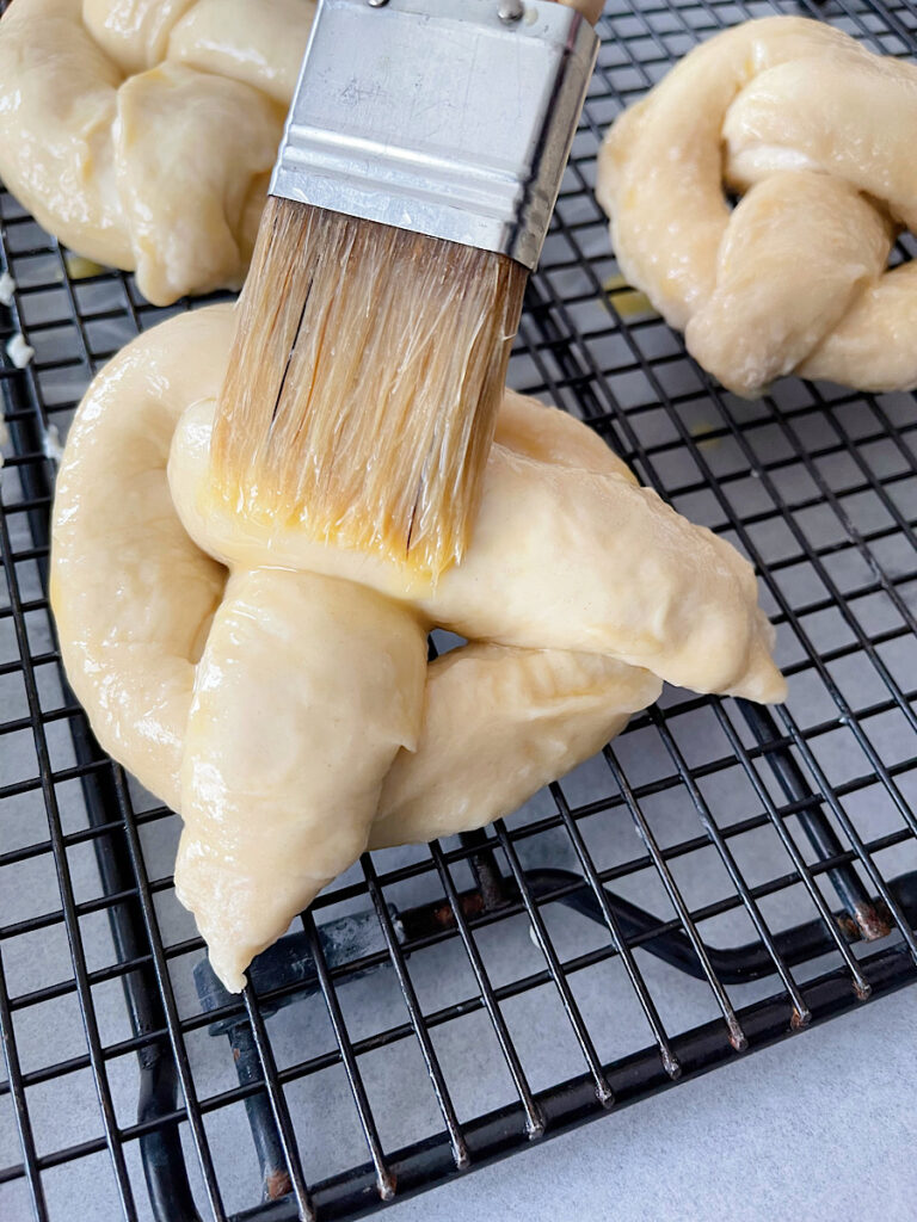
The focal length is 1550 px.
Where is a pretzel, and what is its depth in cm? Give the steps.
Position in the image: (345, 637)
Endpoints: (57, 624), (767, 649)
Size in pixels = √((767 − 57)² + (649 − 624)²) = 710 px
Physical size ≈ 10.5 cm
Depth = focal length × physical size ÷ size in pixels = 1550 × 10.5 ÷ 710 = 22.9 cm
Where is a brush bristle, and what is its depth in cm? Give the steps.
Position in the image: (367, 382)
Endpoints: (363, 547), (367, 223)
Size in pixels = √((367 − 363)² + (547 − 223)²) = 324 px
Physical size ≈ 4.4 cm
Depth = focal length × physical size ÷ size in pixels = 1550 × 4.4 ÷ 324 = 21.0 cm
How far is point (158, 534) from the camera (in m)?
0.245
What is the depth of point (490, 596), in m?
0.228
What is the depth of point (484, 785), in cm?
23.6
